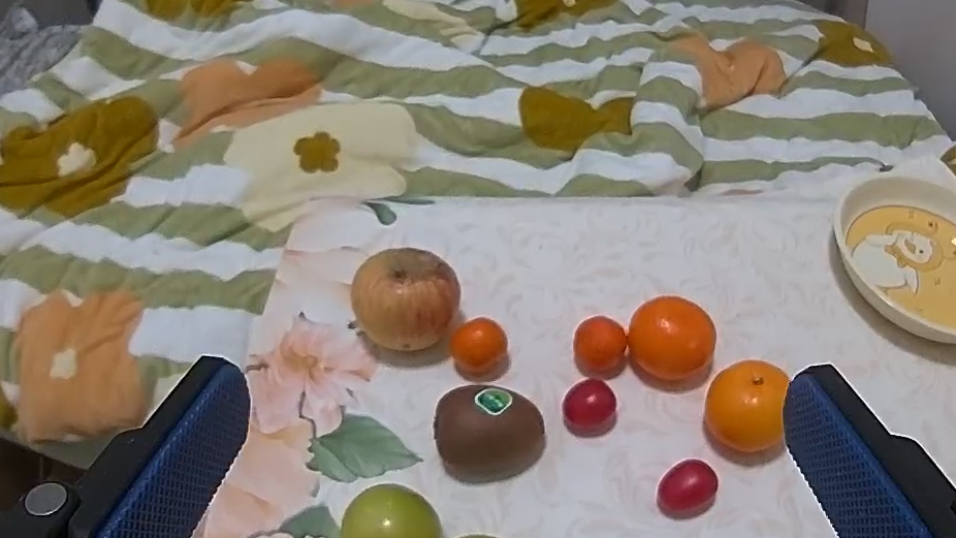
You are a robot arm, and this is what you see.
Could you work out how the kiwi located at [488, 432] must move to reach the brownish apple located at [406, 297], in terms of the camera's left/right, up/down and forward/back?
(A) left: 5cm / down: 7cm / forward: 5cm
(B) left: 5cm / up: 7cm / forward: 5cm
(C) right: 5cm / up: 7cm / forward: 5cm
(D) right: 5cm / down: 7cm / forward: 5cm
B
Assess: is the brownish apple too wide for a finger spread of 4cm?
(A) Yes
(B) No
A
